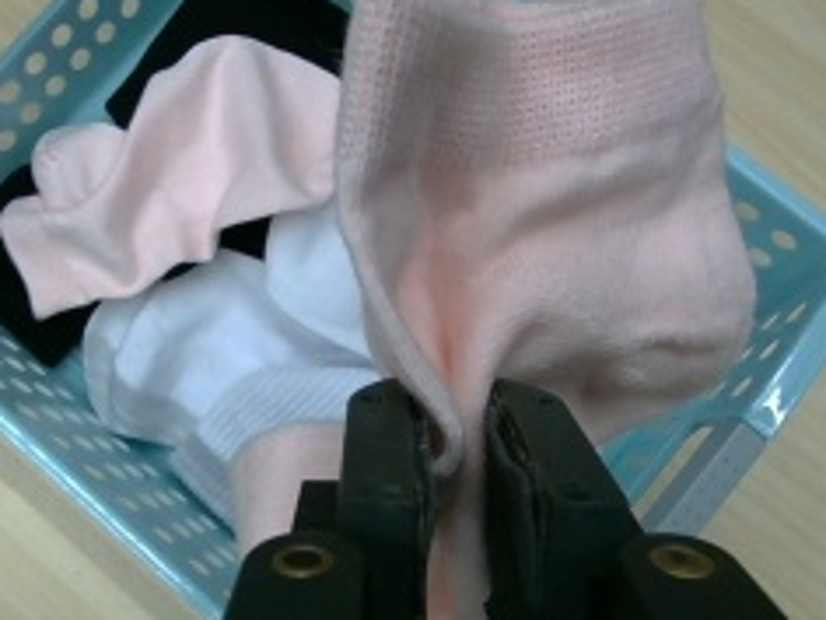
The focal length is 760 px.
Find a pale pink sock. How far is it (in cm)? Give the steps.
Location: (218, 159)
Endpoints: (141, 106), (212, 250)
Apparent size = √((212 − 141)² + (250 − 106)²) = 161 px
True size ≈ 5.8 cm
Distance from the camera = focal length × true size / apparent size = 760 × 5.8 / 161 = 27.4 cm
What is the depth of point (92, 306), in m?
0.309
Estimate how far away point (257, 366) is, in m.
0.304
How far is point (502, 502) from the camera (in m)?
0.090
